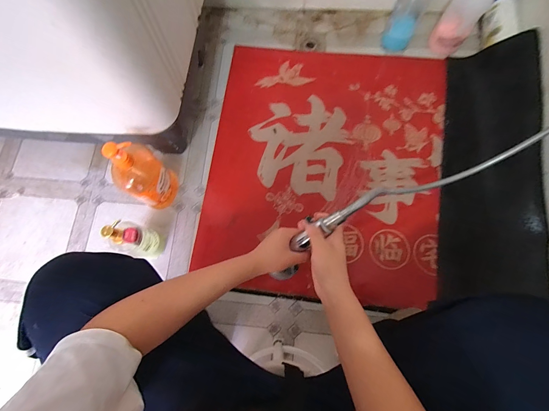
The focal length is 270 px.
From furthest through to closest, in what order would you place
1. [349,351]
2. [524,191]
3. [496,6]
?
[496,6] > [524,191] > [349,351]

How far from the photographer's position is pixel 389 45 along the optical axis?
3.011 ft

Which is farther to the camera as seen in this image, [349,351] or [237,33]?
[237,33]

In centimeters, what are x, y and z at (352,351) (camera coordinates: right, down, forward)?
(9.5, 17.9, 32.9)

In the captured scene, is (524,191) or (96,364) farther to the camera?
(524,191)

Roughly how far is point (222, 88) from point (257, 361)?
2.646 feet

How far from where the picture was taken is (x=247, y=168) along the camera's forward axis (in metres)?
0.808

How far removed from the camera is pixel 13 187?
2.666ft

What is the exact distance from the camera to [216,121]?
0.854m

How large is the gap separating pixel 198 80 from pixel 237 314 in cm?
74.9

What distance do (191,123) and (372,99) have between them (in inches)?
22.95

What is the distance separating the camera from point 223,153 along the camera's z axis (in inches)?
32.23

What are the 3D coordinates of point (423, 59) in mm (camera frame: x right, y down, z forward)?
(484, -476, 889)

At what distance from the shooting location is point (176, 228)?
76.5 centimetres

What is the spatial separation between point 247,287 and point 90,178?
58.8 centimetres

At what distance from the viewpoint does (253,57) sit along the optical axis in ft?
3.053

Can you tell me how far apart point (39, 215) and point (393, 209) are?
1.029 meters

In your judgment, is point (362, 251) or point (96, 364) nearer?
point (96, 364)

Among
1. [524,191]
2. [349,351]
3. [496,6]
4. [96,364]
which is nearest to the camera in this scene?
[96,364]

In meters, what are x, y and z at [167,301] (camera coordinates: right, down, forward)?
(-0.133, 0.120, 0.329)

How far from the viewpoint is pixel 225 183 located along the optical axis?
799 millimetres

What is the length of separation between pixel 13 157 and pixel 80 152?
0.786ft

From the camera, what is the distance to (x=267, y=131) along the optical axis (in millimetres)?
844
